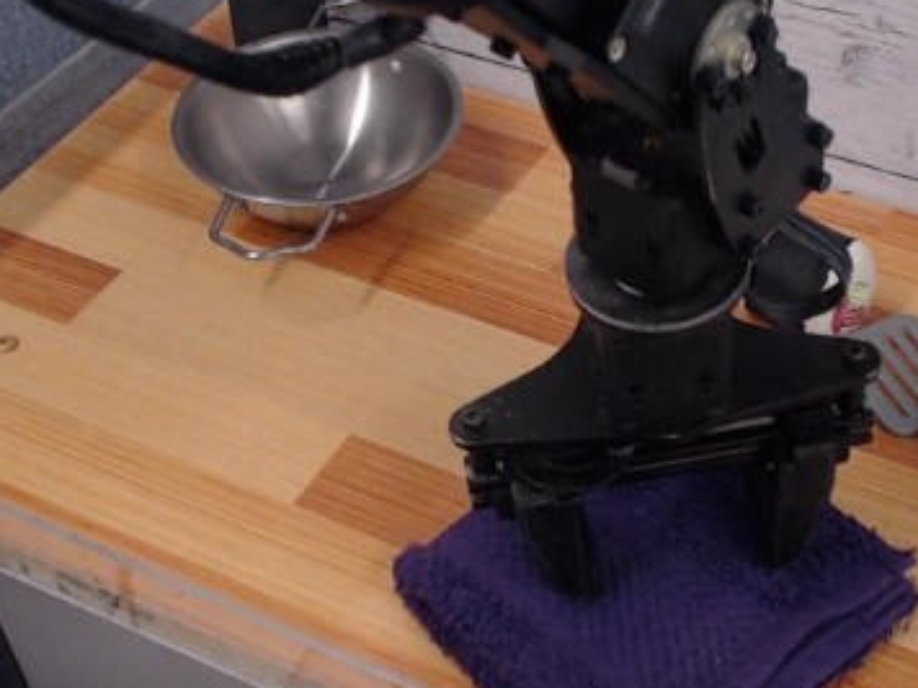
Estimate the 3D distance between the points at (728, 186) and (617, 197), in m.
0.025
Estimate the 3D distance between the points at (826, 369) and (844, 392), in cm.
1.2
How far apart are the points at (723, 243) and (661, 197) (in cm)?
2.3
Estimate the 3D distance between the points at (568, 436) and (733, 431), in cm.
4.5
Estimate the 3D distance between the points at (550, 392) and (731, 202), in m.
0.088
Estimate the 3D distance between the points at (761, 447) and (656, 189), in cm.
10.4
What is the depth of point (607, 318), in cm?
33.1
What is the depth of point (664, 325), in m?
0.327
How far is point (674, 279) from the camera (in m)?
0.322
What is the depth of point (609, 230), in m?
0.325
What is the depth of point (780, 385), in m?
0.372
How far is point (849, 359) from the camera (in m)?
0.375
